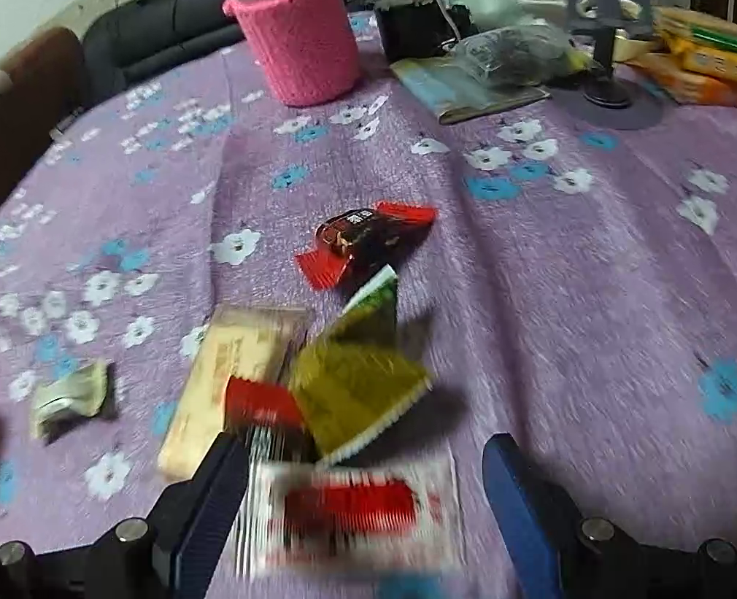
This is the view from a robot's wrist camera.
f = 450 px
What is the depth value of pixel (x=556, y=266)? It's roughly 17.3 cm from the lens.
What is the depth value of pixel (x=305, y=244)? It's roughly 21.4 cm from the lens.
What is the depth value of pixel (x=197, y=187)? It's roughly 28.5 cm from the lens.
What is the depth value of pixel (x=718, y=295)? It's roughly 14.2 cm from the lens.
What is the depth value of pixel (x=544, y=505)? It's roughly 8.0 cm from the lens.
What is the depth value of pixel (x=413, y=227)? It's roughly 19.0 cm from the lens.
